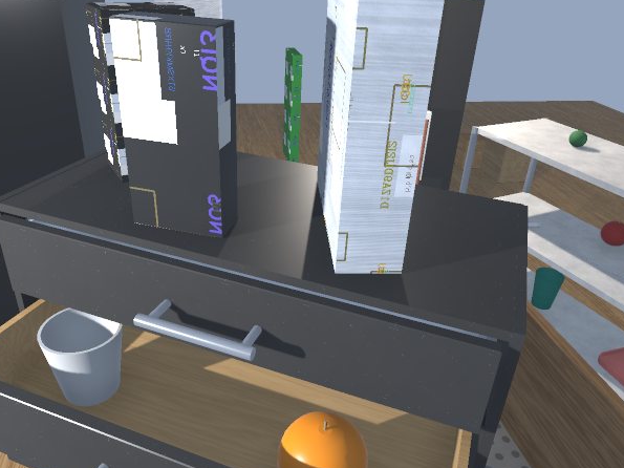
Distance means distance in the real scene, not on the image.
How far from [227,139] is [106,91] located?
0.179 meters

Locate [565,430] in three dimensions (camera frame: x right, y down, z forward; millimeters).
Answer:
(371, 288, 779)

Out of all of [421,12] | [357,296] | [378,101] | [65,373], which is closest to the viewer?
[421,12]

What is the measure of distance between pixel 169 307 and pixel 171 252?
0.175 feet

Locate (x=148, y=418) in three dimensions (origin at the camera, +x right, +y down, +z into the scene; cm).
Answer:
(-16.6, 18.6, 53.7)

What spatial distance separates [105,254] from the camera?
479 millimetres

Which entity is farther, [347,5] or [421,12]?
[347,5]

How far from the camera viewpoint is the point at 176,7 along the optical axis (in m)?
0.535

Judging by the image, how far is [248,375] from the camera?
597mm

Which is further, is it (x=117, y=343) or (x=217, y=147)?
(x=117, y=343)

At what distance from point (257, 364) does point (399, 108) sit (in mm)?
253

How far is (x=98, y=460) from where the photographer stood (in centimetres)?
43.9

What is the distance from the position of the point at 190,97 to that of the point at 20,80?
4.136 feet

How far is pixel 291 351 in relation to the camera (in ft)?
1.481

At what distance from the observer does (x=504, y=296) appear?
422 millimetres

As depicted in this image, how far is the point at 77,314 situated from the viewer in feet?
1.842

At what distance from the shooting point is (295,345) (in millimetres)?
447

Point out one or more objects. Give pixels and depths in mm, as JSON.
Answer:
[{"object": "box", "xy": [178, 119], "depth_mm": 434}, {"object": "cup", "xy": [84, 368], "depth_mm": 512}]
